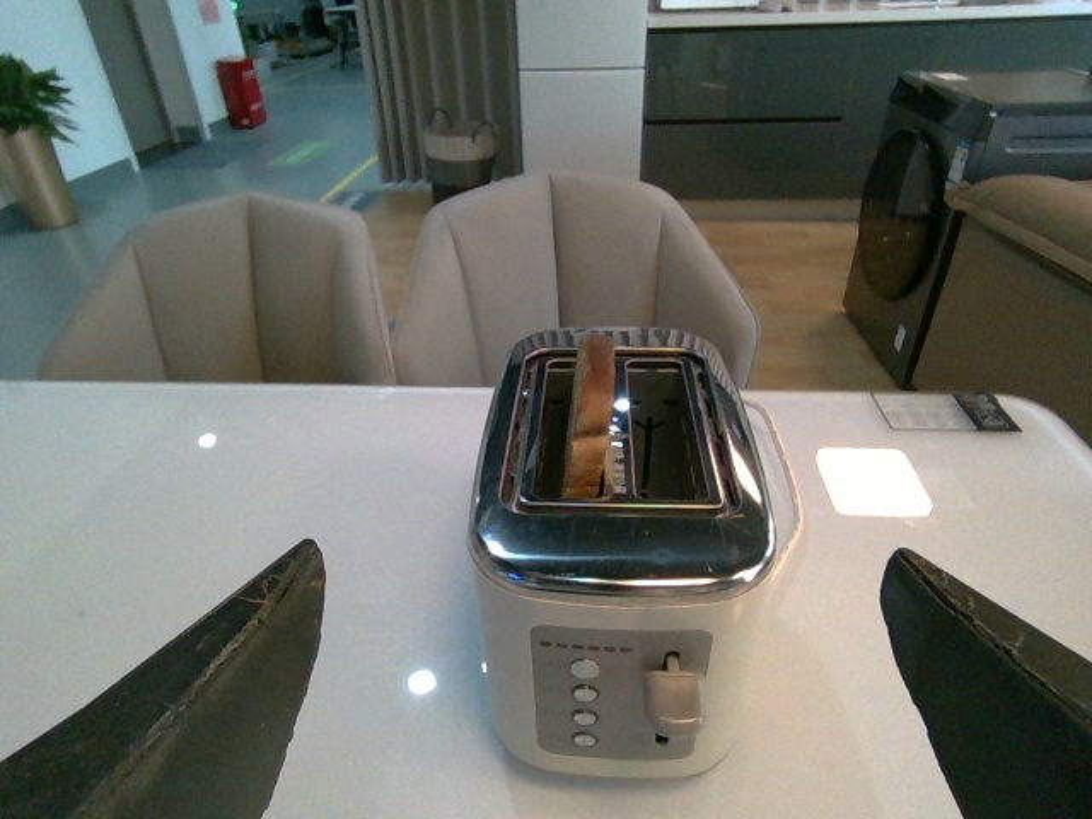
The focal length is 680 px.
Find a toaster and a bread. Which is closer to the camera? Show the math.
Toaster: at (620, 596), depth ≈ 29.9 cm
Bread: at (592, 383), depth ≈ 38.2 cm
Compare the depths: 29.9 < 38.2
Closer to the camera: toaster
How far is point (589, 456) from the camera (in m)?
0.357
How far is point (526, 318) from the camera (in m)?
0.957
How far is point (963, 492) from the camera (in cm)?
63.2
